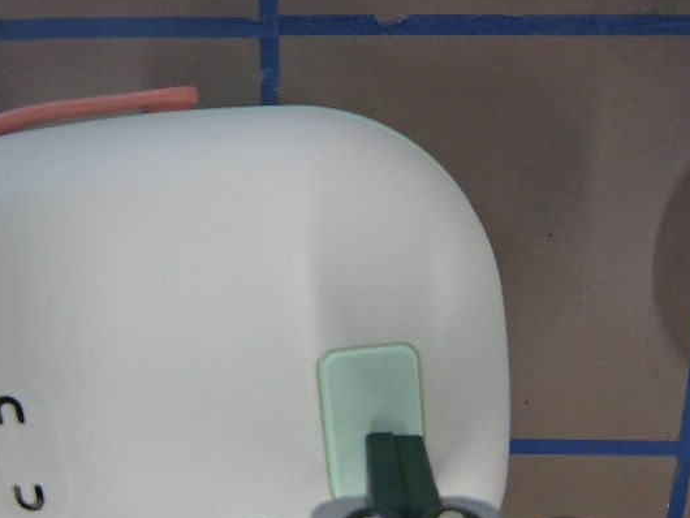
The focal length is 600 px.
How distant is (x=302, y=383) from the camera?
0.501 feet

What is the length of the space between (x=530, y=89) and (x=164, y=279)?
23.0 cm

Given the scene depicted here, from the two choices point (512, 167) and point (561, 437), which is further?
point (561, 437)

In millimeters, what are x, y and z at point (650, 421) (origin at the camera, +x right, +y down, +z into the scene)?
(179, 95, 350)

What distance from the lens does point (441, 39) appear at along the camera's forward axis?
30.2 cm

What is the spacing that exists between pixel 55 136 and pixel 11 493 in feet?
0.31

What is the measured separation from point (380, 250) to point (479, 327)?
34 mm

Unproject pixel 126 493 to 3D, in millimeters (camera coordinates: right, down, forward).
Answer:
(-57, 62, 160)

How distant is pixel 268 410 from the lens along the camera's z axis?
0.507ft

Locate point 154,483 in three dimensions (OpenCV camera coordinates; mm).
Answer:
(-50, 59, 159)

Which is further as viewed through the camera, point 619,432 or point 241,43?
point 619,432

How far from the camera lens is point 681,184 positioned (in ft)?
1.04

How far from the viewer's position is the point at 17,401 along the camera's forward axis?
0.15m

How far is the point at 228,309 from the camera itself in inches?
5.88

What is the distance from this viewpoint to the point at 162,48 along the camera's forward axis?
1.012 feet

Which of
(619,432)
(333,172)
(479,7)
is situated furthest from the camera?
(619,432)

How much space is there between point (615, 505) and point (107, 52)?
0.39 m

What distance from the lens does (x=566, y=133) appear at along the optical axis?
1.022 ft

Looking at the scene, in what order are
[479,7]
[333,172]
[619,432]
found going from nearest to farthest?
[333,172] < [479,7] < [619,432]

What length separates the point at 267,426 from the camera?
0.16 meters

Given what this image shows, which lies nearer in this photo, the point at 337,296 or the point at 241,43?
the point at 337,296

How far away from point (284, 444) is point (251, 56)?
21.7 cm
